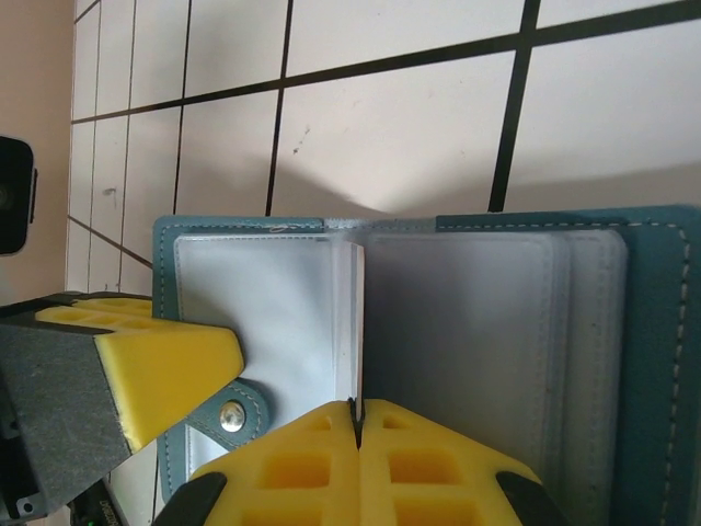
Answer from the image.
Operator: Is the surface at 49,461 nearer to the camera than the surface at 297,86, or the other way round?
A: the surface at 297,86
B: the surface at 49,461
Robot: B
Operator: How far is the surface at 467,162 from the surface at 125,416?
A: 4.5 inches
B: 2.6 inches
Robot: A
Operator: At what distance from the camera does the surface at 125,416 appear?
A: 4.7 inches
B: 1.1 inches
C: 1.8 inches
D: 2.9 inches
Robot: A
Operator: Depth comparison between the surface at 179,223 and the surface at 467,162: which is farther?
A: the surface at 179,223
B: the surface at 467,162
Robot: A
